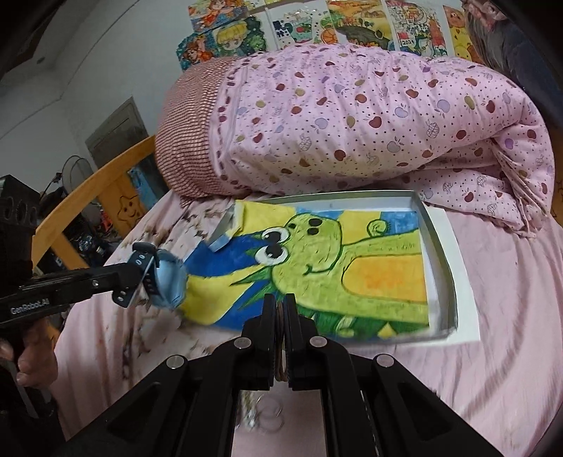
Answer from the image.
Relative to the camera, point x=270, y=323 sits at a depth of 0.092 meters.
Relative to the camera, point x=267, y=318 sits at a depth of 0.095 meters.
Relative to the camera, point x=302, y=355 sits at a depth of 0.075 meters.
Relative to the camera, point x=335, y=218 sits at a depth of 0.359 meters.
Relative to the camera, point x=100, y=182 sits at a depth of 0.404 meters.
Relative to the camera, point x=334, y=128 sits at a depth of 0.278 meters.
